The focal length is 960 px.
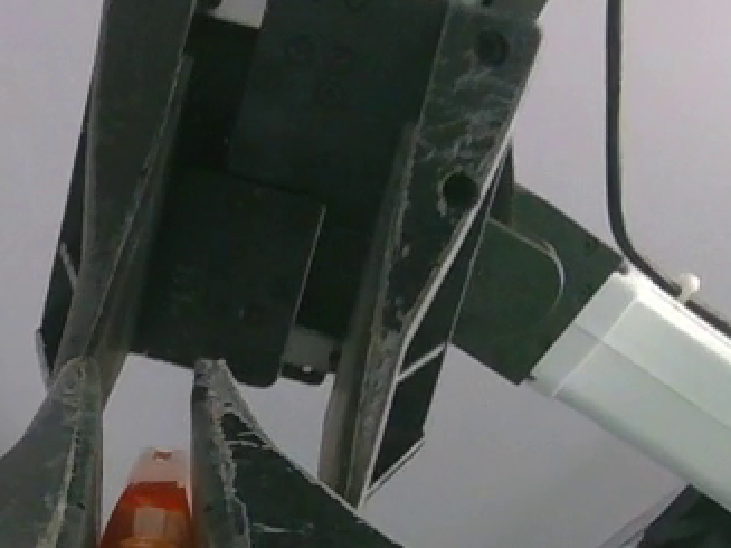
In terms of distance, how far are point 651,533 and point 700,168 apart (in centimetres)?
33.5

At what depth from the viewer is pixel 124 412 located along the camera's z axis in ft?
2.325

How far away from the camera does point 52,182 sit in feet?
2.174

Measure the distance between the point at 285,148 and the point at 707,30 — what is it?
579 millimetres

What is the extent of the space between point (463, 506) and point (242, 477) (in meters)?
0.701

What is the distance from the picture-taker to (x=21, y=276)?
2.200 ft

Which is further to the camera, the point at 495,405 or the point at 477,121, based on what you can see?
the point at 495,405

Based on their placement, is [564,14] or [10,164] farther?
[564,14]

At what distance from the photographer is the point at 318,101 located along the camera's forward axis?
0.225 metres

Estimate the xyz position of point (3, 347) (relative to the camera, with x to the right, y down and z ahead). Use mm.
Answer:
(-268, 55, 678)

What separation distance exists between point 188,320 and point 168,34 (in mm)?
70

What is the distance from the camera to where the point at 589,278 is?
34.8cm

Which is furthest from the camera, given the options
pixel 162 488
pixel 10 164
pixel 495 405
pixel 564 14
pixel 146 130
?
pixel 495 405

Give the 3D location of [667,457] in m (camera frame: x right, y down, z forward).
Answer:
(0.115, 0.073, 0.412)

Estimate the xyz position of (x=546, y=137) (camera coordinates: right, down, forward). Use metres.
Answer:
(0.123, -0.097, 0.721)

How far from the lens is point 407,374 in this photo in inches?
8.87

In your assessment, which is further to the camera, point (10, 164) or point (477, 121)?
point (10, 164)

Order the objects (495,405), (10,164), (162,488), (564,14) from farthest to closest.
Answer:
(495,405)
(564,14)
(10,164)
(162,488)

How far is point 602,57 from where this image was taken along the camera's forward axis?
71.7 centimetres

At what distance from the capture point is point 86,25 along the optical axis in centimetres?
64.7

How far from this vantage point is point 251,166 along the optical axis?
22.7cm

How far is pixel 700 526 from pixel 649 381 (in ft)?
0.436

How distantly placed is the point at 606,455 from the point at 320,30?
630 millimetres
